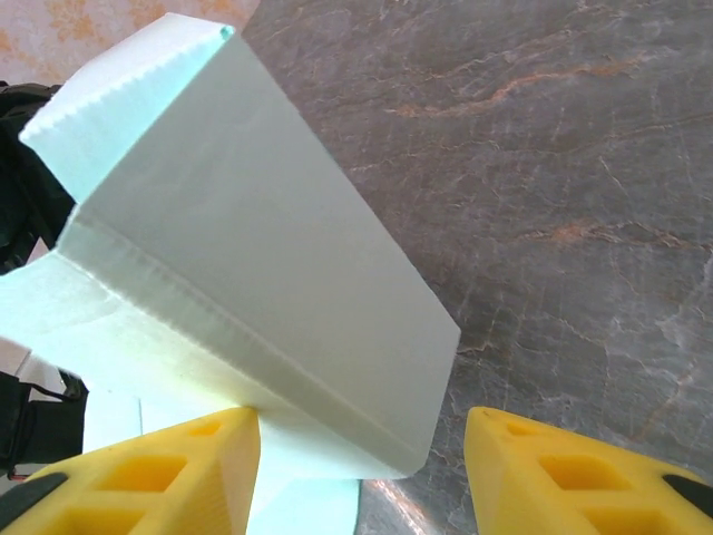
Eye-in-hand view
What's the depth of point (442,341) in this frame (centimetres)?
That's 13.0 centimetres.
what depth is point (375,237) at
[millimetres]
Somewhere near 104 millimetres.
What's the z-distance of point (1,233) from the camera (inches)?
It's roughly 6.5 inches from the lens.
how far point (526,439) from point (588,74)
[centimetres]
Estimated: 24.9 centimetres.
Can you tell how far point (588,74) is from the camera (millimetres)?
I'd say 251 millimetres.
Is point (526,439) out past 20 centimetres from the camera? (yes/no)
no
